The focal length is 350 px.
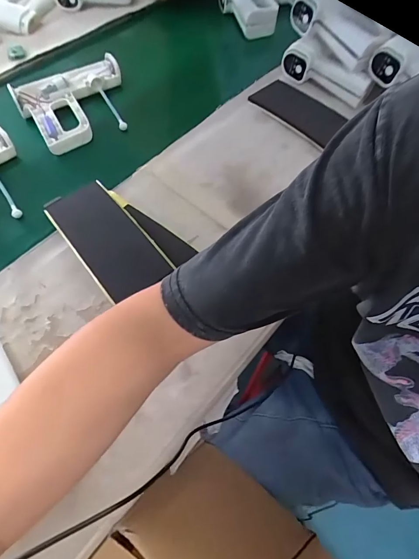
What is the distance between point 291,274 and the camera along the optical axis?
24.8 cm

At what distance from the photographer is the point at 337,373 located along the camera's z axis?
0.573 metres

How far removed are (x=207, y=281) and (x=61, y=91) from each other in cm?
63.0

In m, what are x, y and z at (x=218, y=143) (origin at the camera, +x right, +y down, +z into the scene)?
(0.017, -0.252, 0.642)

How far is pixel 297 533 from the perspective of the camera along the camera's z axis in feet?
1.572

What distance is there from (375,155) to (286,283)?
9.9 centimetres

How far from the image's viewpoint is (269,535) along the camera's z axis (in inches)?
17.89

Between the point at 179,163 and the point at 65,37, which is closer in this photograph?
the point at 179,163

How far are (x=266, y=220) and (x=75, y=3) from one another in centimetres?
91.3

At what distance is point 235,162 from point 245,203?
0.304ft

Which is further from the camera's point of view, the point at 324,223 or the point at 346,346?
the point at 346,346

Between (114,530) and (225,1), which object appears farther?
(225,1)

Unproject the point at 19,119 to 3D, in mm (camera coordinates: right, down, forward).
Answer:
(-364, -306, 666)

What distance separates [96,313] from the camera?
0.480 metres

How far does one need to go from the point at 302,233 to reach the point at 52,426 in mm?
215

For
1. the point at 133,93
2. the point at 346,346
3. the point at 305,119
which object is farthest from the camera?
the point at 133,93

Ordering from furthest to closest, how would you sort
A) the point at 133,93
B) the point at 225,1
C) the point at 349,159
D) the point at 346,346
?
1. the point at 225,1
2. the point at 133,93
3. the point at 346,346
4. the point at 349,159

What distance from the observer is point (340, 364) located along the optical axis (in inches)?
22.71

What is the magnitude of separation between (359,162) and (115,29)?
2.951 feet

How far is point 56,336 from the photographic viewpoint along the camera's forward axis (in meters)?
0.455

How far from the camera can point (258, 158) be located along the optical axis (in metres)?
0.619

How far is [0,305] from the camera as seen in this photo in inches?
18.37

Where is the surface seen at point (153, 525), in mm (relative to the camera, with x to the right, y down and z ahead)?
(-60, 264, 374)
